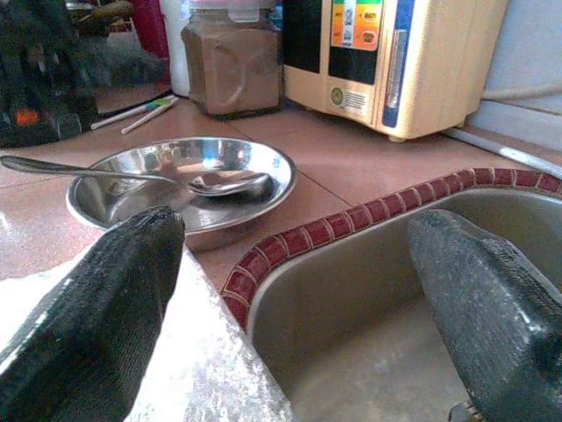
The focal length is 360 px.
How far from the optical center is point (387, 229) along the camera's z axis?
28.7 centimetres

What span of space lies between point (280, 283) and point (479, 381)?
0.18 meters

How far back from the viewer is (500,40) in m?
0.39

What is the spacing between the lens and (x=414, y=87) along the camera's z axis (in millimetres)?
322

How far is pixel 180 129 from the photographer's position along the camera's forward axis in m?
0.45

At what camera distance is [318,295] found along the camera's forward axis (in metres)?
0.27

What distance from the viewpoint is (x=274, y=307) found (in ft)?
0.78

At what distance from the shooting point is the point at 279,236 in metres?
0.25

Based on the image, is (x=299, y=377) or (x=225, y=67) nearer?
(x=299, y=377)

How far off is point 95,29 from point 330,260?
0.54m

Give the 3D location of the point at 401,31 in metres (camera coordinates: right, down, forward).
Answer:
(0.109, -0.155, 0.311)

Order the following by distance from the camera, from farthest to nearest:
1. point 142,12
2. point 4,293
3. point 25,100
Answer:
1. point 142,12
2. point 25,100
3. point 4,293

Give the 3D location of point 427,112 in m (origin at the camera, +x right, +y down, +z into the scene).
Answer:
(0.144, -0.091, 0.342)

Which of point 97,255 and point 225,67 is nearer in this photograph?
point 97,255

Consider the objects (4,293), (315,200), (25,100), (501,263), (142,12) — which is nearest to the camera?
(501,263)

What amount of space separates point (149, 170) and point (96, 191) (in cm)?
5.3

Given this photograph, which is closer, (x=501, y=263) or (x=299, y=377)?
(x=501, y=263)

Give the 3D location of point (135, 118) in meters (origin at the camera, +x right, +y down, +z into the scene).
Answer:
(-0.199, -0.119, 0.482)

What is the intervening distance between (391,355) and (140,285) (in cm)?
32.1

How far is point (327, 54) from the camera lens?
1.287 feet

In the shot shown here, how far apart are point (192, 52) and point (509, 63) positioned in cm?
37.8

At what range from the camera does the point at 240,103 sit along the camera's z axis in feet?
1.50

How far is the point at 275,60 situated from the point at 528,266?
0.44 metres
